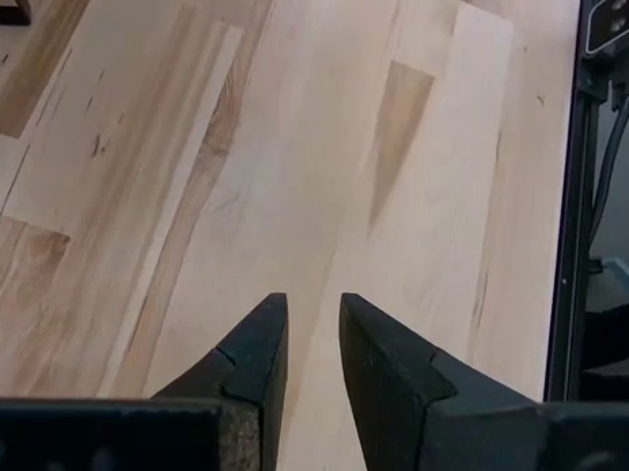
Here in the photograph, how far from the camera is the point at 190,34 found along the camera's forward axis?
0.26m

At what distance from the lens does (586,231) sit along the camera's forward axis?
29.8cm

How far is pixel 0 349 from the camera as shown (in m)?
0.19

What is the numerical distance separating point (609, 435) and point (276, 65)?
26.2cm

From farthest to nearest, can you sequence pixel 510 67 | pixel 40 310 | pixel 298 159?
1. pixel 510 67
2. pixel 298 159
3. pixel 40 310

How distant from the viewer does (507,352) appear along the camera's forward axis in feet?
0.86

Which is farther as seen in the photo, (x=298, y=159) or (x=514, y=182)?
(x=514, y=182)

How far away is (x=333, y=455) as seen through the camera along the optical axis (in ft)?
0.73

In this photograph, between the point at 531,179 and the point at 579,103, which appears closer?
the point at 531,179

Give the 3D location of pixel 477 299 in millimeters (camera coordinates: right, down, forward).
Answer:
(95, 38, 266)

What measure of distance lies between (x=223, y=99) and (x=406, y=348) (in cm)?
21.2

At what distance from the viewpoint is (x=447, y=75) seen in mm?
300

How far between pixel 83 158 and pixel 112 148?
1.5 centimetres

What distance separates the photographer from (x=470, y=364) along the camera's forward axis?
0.26m

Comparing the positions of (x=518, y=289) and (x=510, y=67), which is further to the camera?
(x=510, y=67)

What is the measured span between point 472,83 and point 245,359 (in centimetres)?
28.9

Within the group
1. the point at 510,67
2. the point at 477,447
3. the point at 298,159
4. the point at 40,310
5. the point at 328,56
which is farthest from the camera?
the point at 510,67

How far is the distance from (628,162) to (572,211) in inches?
61.56

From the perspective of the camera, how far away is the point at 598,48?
313mm

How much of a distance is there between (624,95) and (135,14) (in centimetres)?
31.0

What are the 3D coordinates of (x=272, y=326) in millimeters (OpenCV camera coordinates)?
(-8, 17, 84)

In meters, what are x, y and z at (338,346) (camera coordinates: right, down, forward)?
(0.012, 0.059, 0.236)

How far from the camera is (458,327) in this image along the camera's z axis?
0.848ft
